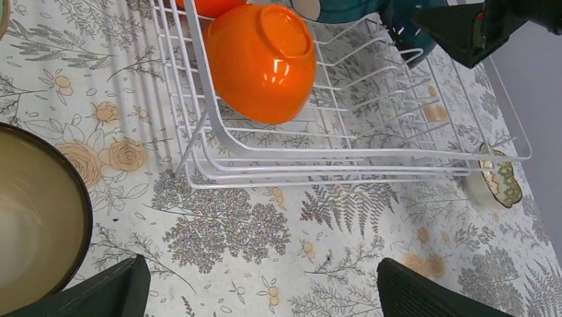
Along the gripper's forward direction, how far do the fingertips have left to the orange bowl at (257, 38)?
a) 0.520 meters
b) 1.135 meters
c) 0.239 meters
Answer:
c) 0.239 meters
Q: lateral offset of the orange bowl at (257, 38) from the end effector's fingertips. (Unit: meters)
Answer:
Left 0.005 meters.
